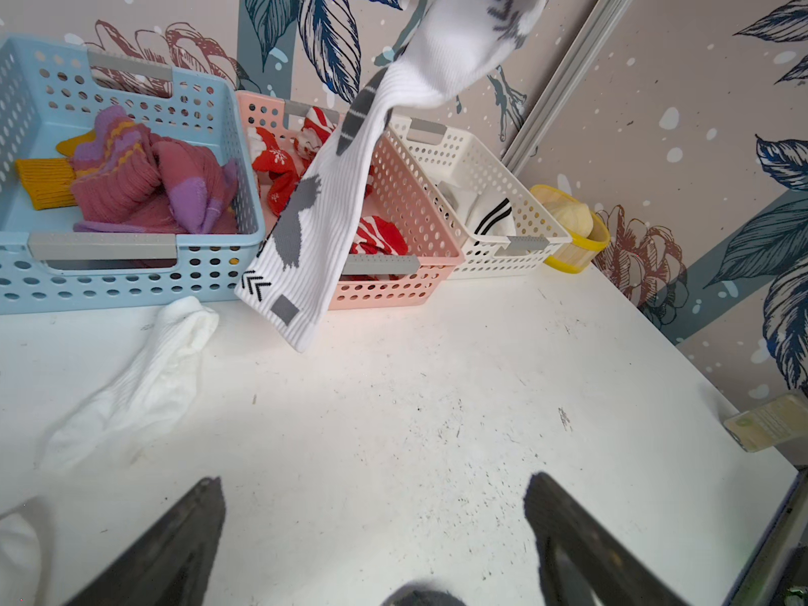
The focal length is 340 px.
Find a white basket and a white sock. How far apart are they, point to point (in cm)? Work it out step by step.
White basket: at (454, 158), depth ≈ 67.5 cm
White sock: at (141, 405), depth ≈ 23.1 cm
Offset in the image plane ≈ 45.8 cm
Depth offset = 67.5 - 23.1 = 44.4 cm
Total distance = sqrt(offset in the image plane^2 + depth offset^2) = sqrt(45.8^2 + 44.4^2) = 63.8 cm
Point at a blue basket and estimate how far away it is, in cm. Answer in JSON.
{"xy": [13, 116], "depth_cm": 33.3}
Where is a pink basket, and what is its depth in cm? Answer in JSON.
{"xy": [404, 194], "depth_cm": 46.2}
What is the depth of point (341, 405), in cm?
30.2
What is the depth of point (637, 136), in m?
0.650
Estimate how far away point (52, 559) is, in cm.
18.6
